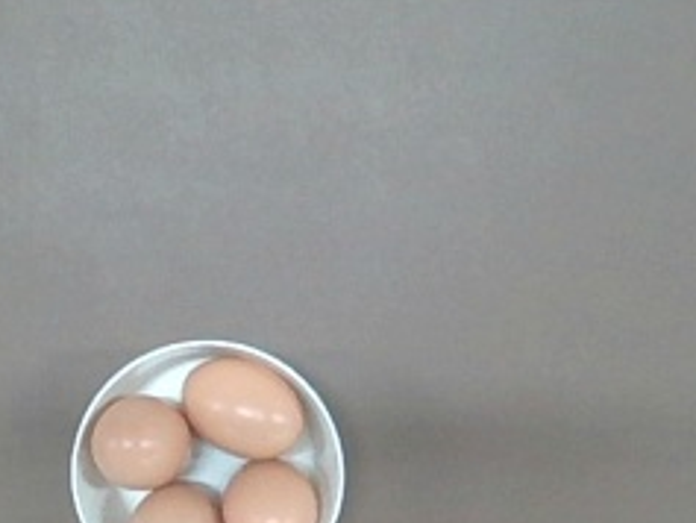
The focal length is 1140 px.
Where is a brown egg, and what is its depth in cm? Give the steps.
Location: (242, 406)
Endpoints: (188, 379), (298, 435)
Span in the image = √((298 − 188)² + (435 − 379)²) = 123 px
True span ≈ 5.5 cm
Depth = focal length × true span ÷ span in the image = 1140 × 5.5 ÷ 123 = 51.0 cm
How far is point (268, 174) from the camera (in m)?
0.52
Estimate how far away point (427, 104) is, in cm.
51.8
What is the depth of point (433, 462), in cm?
54.1
